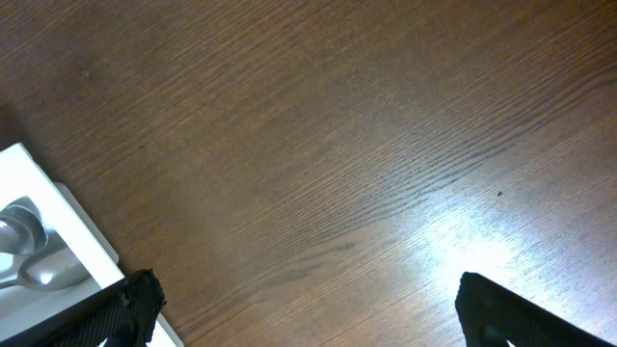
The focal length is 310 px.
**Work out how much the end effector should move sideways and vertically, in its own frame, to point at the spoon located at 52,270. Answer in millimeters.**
Move the gripper 203 millimeters left and 103 millimeters down.

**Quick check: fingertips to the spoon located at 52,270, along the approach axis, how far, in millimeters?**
120 millimeters forward.

